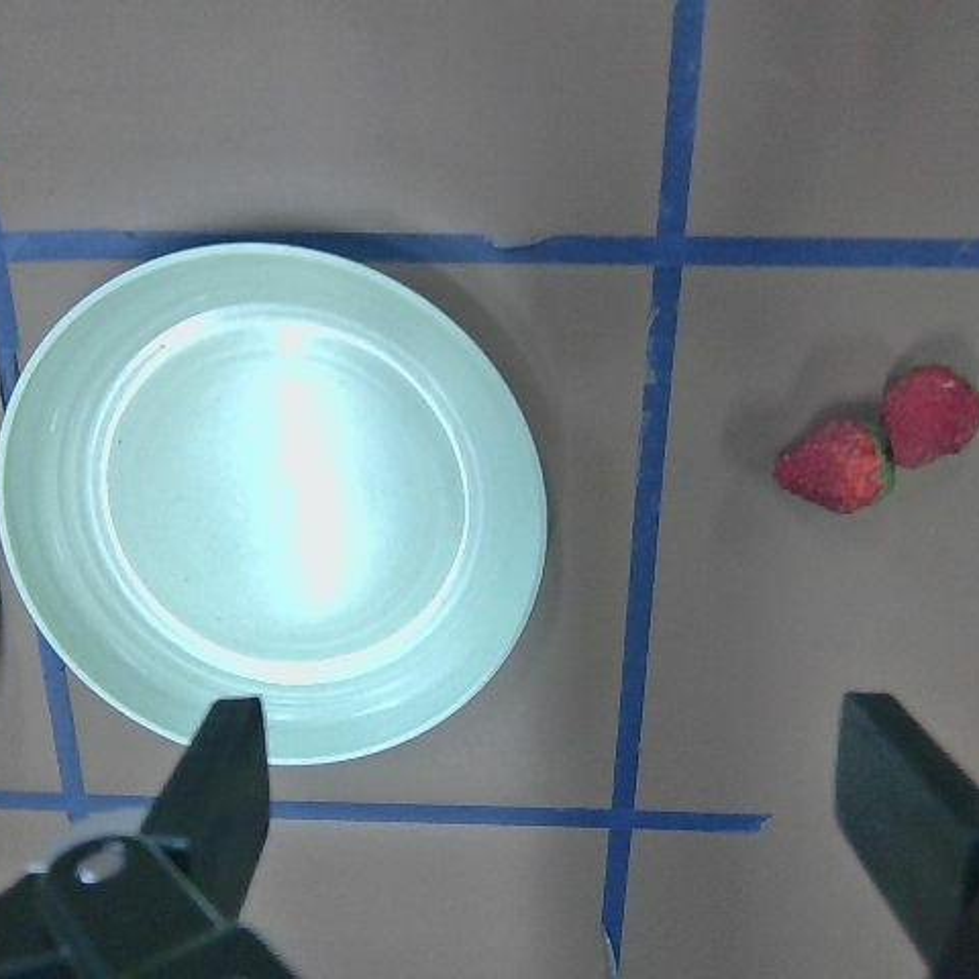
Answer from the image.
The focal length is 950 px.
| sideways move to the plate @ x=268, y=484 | 9.4 centimeters to the left |
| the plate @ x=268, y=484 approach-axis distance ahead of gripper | 19.6 centimeters |
